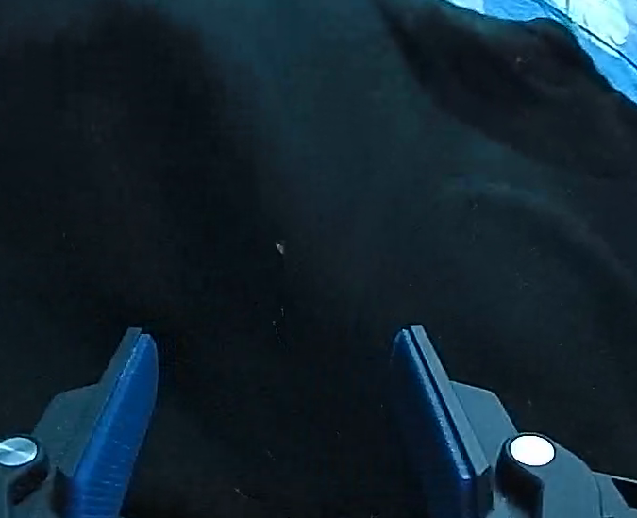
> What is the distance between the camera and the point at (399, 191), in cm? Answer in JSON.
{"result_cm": 17.2}
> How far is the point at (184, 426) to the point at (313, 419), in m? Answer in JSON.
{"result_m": 0.031}
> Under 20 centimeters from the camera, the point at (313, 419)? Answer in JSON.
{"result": true}
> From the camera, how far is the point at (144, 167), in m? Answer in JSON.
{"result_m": 0.134}
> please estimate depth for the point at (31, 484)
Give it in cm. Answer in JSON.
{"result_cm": 6.9}
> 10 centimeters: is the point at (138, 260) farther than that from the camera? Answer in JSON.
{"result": true}
